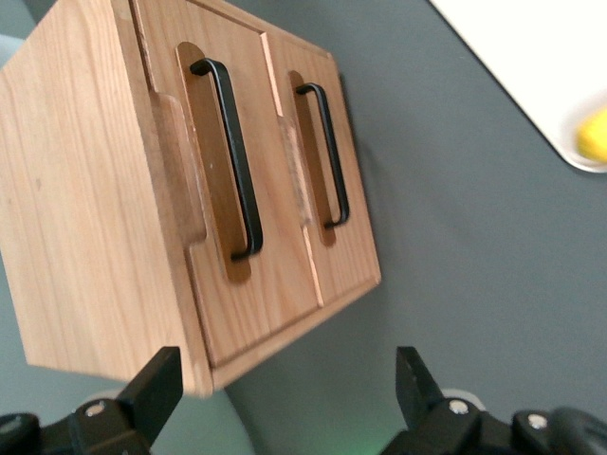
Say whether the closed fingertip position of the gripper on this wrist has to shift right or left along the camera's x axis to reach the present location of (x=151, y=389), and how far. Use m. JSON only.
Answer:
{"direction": "left", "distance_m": 0.040}

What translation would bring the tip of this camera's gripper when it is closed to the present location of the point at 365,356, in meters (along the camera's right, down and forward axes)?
(0.102, 0.152, 0.426)

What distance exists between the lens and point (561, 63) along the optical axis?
0.38 m

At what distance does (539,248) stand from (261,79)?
365 mm

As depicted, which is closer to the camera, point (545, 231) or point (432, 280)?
point (545, 231)

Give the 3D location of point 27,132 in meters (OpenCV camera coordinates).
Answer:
(-0.272, -0.093, 0.351)

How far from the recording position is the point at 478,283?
46.7 cm

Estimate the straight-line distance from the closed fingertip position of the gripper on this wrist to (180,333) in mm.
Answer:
134

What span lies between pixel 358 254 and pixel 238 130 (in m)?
0.25

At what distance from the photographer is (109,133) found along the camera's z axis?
27.2 cm

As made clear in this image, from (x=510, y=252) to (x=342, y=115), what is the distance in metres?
0.28

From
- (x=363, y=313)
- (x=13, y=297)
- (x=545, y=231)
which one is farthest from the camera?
(x=363, y=313)

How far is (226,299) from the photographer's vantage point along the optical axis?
0.958 ft

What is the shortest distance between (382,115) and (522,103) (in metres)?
0.17

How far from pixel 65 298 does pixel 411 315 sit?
1.400 ft

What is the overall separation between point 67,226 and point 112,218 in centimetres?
8.1

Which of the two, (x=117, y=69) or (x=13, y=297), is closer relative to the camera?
(x=117, y=69)

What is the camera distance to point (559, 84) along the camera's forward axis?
38.5cm

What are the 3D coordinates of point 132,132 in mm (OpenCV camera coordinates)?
(-123, -68, 256)

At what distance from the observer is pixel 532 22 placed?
0.39 metres

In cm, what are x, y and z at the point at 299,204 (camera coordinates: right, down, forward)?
(-0.9, -2.6, 39.3)

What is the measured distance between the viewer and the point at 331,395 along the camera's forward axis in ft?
2.08

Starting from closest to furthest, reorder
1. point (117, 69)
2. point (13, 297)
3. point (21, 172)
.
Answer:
point (117, 69) < point (21, 172) < point (13, 297)

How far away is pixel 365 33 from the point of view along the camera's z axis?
495 millimetres

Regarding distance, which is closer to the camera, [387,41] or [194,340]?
[194,340]

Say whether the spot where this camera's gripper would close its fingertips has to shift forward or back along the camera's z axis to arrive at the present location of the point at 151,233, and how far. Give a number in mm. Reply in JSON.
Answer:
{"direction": "forward", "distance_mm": 106}

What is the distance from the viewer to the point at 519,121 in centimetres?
41.3
